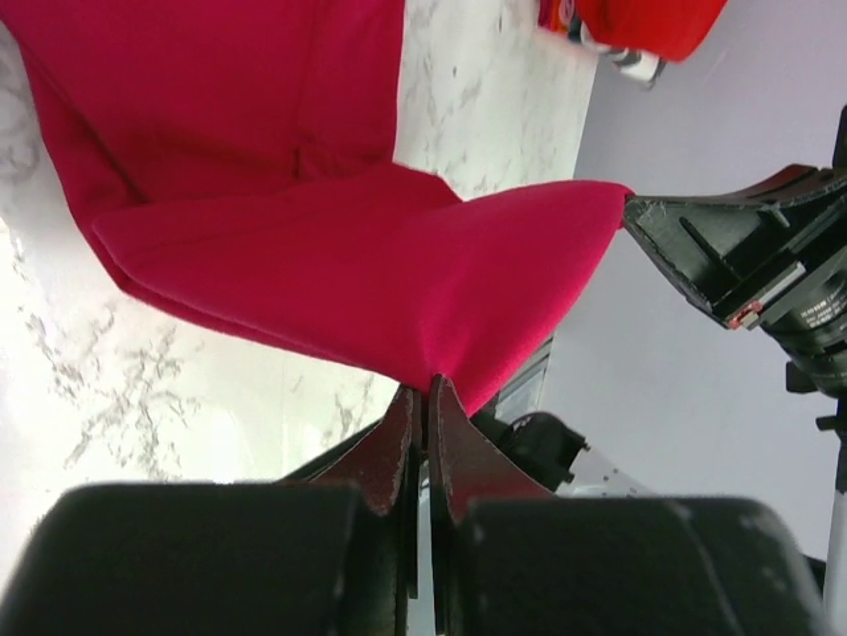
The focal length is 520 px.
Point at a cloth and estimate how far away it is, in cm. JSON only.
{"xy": [219, 131], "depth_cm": 26.0}
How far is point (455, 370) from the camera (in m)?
0.17
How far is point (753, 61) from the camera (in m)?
0.65
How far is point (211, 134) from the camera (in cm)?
25.7
